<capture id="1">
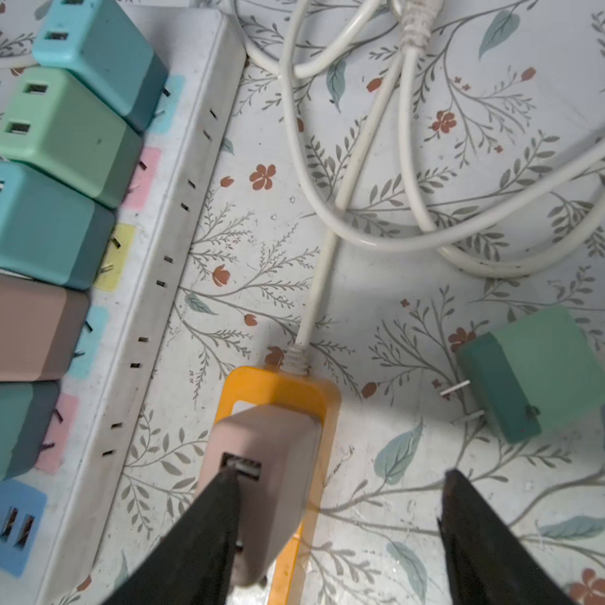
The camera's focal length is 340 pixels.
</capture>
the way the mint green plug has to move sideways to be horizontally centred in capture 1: right.
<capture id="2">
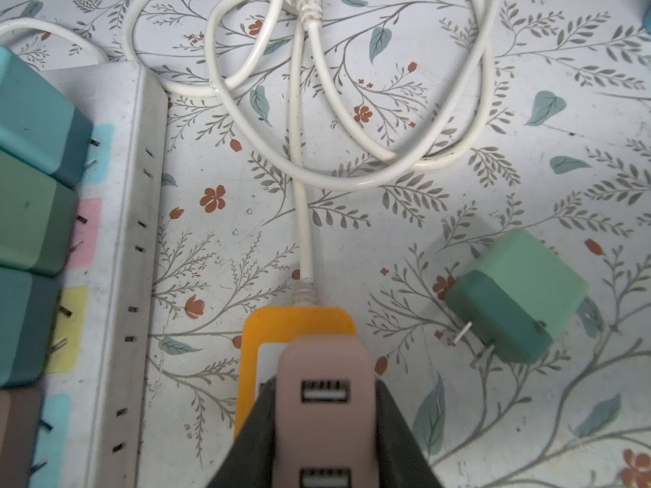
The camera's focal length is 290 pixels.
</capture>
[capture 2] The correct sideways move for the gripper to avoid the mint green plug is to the right.
